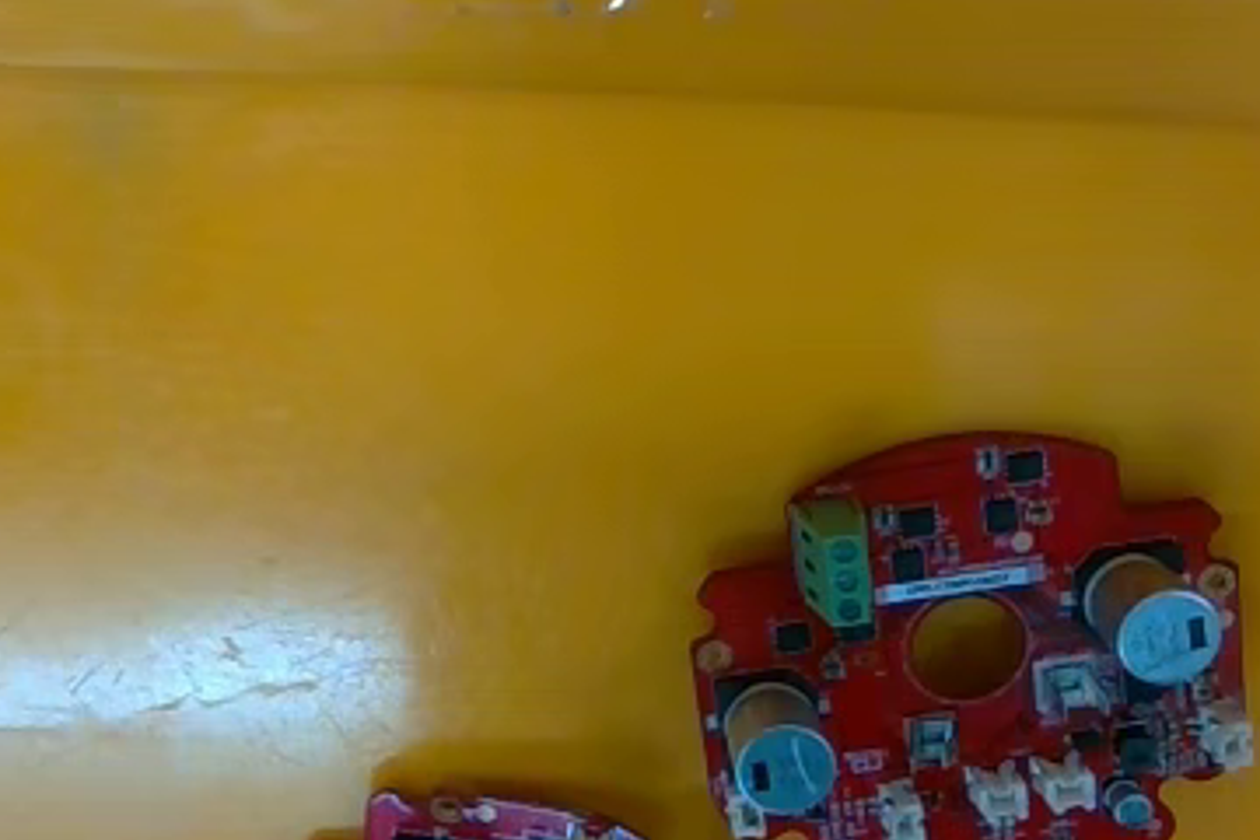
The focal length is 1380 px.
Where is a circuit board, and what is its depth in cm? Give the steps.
Pixel: (985, 680)
Opposite edges: (697, 703), (1241, 652)
Size in pixels = √((1241 - 697)² + (703 - 652)²) = 546 px
Actual size ≈ 9.1 cm
Distance from the camera = focal length · actual size / size in pixels = 1380 · 9.1 / 546 = 23.0 cm
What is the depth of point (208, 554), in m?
0.23
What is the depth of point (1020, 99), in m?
0.14
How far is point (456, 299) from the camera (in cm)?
21.3
